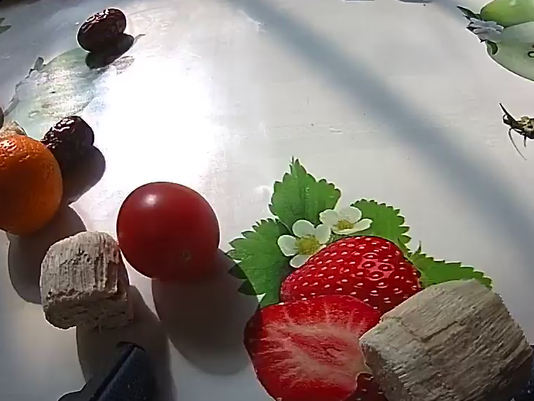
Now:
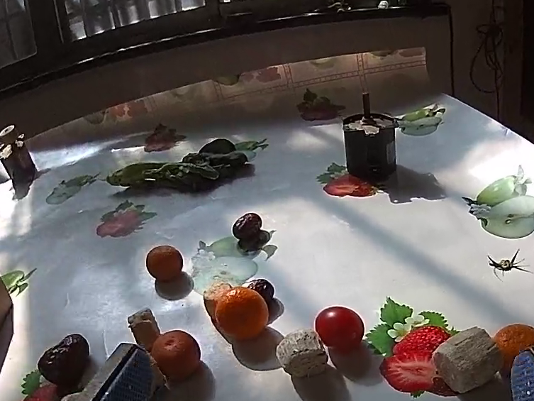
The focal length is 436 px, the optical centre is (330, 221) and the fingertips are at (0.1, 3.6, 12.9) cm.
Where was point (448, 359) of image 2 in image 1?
[400, 378]
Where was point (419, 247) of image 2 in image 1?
[374, 67]
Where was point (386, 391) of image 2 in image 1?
[248, 396]
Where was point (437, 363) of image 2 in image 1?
[374, 363]
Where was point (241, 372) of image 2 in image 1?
[8, 307]
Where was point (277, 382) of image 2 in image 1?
[51, 338]
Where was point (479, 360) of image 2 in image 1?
[477, 389]
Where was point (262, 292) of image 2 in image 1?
[64, 143]
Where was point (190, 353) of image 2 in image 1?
out of view
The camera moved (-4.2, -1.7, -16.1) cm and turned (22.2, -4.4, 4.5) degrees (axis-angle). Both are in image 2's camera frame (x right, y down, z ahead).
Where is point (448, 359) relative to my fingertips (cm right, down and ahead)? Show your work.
Match in image 1: (400, 378)
Lens distortion: noticeable, but triangulation still works here
Corrected for the turn = (400, 378) rotated by (-22.2, 4.4, -4.5) degrees = (482, 609)
Shift in y = 609 - 359 = 250 px
Pixels from centre = 609 - 221 = 388 px
Depth = (focal length · move down - pixels from centre · move ahead) / shift = (436 · (-1.7) - 388 · (-16.1)) / 250 = (-741.2 - (-6246.8)) / 250 = 5505.6 / 250 = 22.0 cm
Right of the camera ≈ 6.3 cm
Down from the camera ≈ 7.4 cm
Offset = (right, down, depth) - fingertips = (6.3, 7.4, 22.0) - (0.1, 3.6, 12.9) = (6.2, 3.8, 9.1) cm
Between the fingers? no
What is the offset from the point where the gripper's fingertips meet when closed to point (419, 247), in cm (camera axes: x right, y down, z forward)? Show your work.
Match in image 1: (374, 67)
Lens distortion: small
Corrected for the turn = (374, 67) rotated by (-22.2, 4.4, -4.5) degrees = (400, 237)
Shift in x = 400 - 419 = -19 px
Pixels from centre = 400 - 330 = 70 px
Depth = (focal length · move right - pixels from centre · move ahead) / shift = (436 · (-4.2) - 70 · (-16.1)) / (-19) = (-1831.2 - (-1127)) / (-19) = -704.2 / (-19) = 37.1 cm
Right of the camera = (x - centre x) · depth / focal length = (419 - 330) · 37.1 / 436 = 7.6 cm
Down from the camera = (y - centre y) · depth / focal length = (247 - 221) · 37.1 / 436 = 2.2 cm
Offset = (right, down, depth) - fingertips = (7.6, 2.2, 37.1) - (0.1, 3.6, 12.9) = (7.5, -1.4, 24.2) cm
Between the fingers? no
